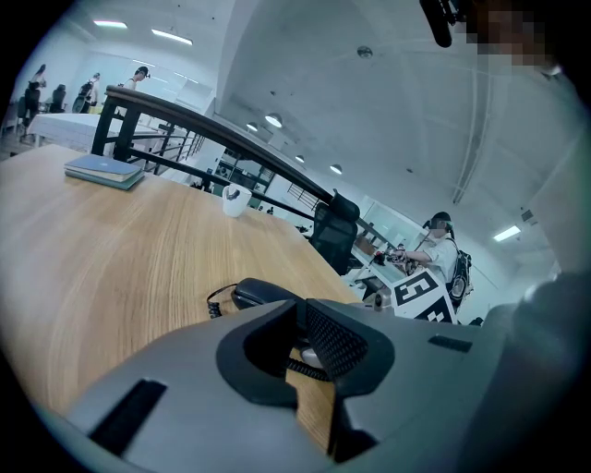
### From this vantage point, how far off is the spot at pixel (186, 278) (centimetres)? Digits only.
17.5

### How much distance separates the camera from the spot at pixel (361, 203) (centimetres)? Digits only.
562.3

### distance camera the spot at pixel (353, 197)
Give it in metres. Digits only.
5.794

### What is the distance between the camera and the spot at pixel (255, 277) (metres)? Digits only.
0.267

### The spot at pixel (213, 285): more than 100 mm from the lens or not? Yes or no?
yes

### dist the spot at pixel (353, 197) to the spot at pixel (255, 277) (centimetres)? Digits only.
632.1

